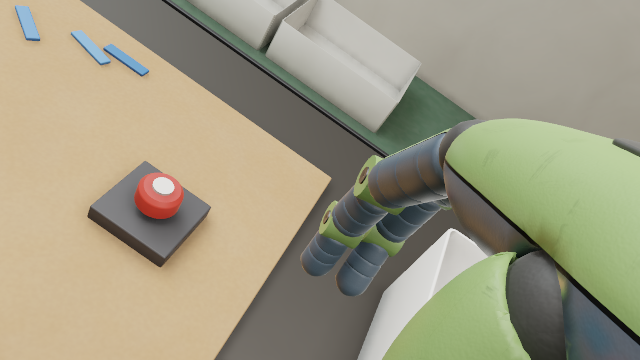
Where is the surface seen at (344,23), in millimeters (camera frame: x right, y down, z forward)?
(110, -704, 2452)

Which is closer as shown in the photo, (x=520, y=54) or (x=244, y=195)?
(x=244, y=195)

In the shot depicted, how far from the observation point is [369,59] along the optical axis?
2.501 m

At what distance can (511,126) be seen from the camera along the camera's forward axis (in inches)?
4.30

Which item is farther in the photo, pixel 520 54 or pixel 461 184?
pixel 520 54

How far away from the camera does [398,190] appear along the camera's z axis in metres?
0.159

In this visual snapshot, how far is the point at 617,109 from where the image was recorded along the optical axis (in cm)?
245.9

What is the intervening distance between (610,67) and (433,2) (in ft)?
2.697

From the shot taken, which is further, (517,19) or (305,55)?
(517,19)

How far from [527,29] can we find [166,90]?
211.0 cm

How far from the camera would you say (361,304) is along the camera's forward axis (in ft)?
2.128

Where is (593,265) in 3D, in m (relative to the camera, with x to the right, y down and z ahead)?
(0.034, 0.011, 0.068)

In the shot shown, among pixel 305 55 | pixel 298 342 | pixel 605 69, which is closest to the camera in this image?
pixel 298 342

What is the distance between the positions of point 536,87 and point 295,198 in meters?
2.162

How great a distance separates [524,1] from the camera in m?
2.359

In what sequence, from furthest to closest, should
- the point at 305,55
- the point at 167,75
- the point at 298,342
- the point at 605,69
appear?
the point at 605,69 > the point at 305,55 > the point at 167,75 > the point at 298,342

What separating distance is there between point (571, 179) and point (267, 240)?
0.562 metres

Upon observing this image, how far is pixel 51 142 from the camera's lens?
1.903 feet

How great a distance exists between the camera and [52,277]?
489mm

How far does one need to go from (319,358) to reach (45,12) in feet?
1.810

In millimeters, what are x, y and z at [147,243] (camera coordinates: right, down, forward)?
(-169, 62, 535)

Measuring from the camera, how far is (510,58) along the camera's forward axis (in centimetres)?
251.0

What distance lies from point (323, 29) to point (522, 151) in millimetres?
2504
